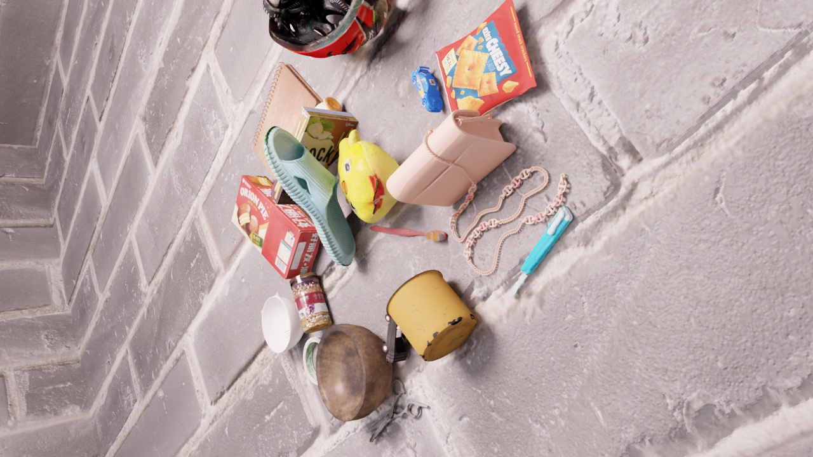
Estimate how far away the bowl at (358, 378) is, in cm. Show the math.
Edge pixels: (346, 323), (346, 421)
Physical size ~ 16.9 cm
Apparent size = 421 - 323 = 98 px
Focal length ~ 580 px
Depth = focal length * physical size / apparent size = 580 * 16.9 / 98 = 100.0 cm
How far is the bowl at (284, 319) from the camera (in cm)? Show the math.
Edge pixels: (277, 293), (277, 353)
Physical size ~ 12.4 cm
Apparent size = 353 - 293 = 60 px
Depth = focal length * physical size / apparent size = 580 * 12.4 / 60 = 119.9 cm
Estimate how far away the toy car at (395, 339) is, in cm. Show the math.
Edge pixels: (392, 317), (390, 362)
Physical size ~ 7.3 cm
Apparent size = sqrt((392 - 390)**2 + (362 - 317)**2) = 45 px
Depth = focal length * physical size / apparent size = 580 * 7.3 / 45 = 94.1 cm
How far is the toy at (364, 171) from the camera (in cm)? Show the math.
Edge pixels: (367, 141), (367, 223)
Physical size ~ 13.6 cm
Apparent size = 223 - 141 = 82 px
Depth = focal length * physical size / apparent size = 580 * 13.6 / 82 = 96.2 cm
